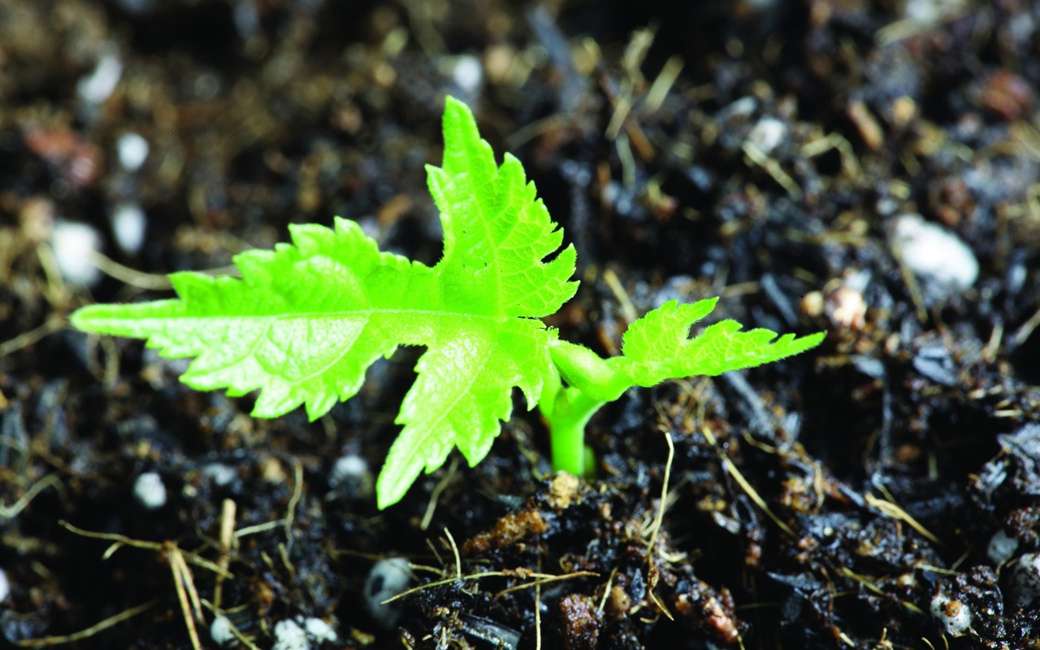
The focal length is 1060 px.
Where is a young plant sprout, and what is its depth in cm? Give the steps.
Pixel: (440, 310)
Opposite edges: (76, 315), (819, 336)
Size in the image = √((819 - 76)² + (336 - 315)²) = 743 px
Physical size ≈ 4.0 cm
Distance from the camera = focal length · physical size / size in the image = 1060 · 4.0 / 743 = 5.7 cm
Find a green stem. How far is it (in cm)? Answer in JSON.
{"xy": [571, 429], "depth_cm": 6.2}
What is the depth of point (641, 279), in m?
0.07
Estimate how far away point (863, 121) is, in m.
0.08
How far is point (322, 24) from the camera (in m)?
0.10
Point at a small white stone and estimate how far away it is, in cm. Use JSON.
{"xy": [933, 252], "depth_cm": 7.3}
